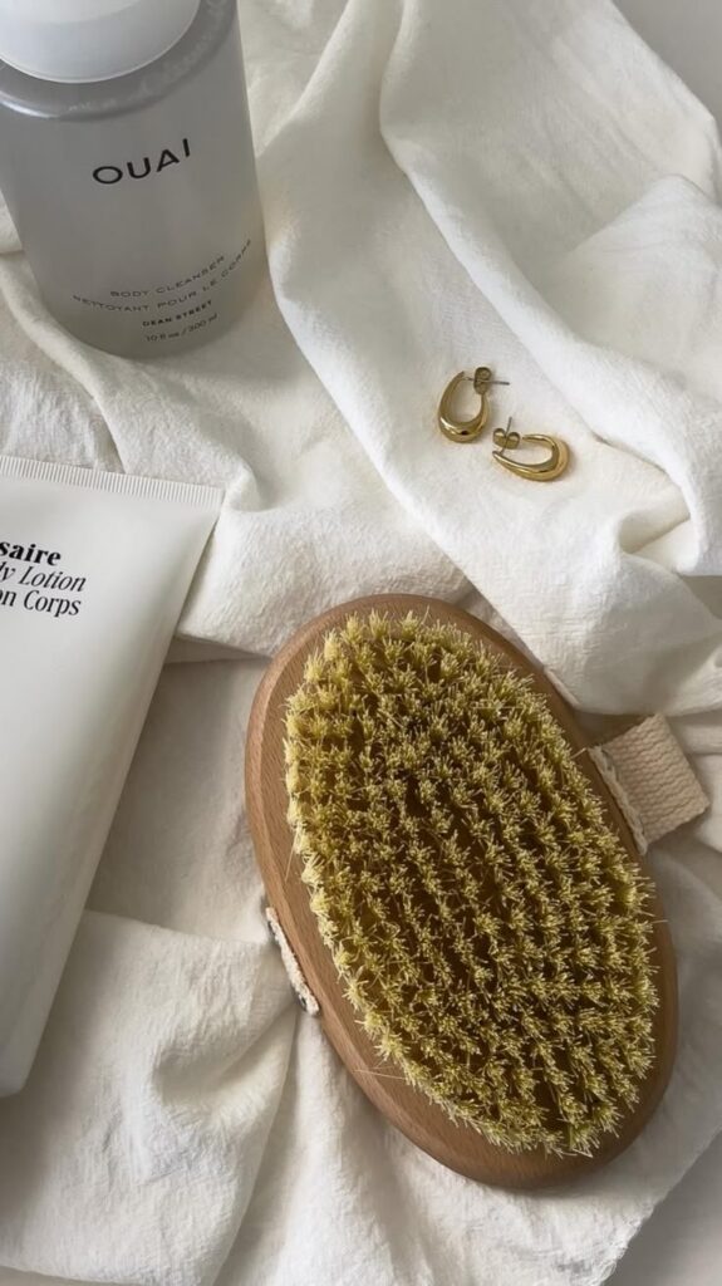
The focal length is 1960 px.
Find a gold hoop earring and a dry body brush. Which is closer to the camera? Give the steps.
Gold hoop earring: at (477, 420), depth ≈ 46.5 cm
Dry body brush: at (470, 887), depth ≈ 40.8 cm
Comparison: 40.8 < 46.5
Closer to the camera: dry body brush
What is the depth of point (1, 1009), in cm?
41.1
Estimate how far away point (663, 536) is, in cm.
45.4
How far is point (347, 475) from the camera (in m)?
0.468
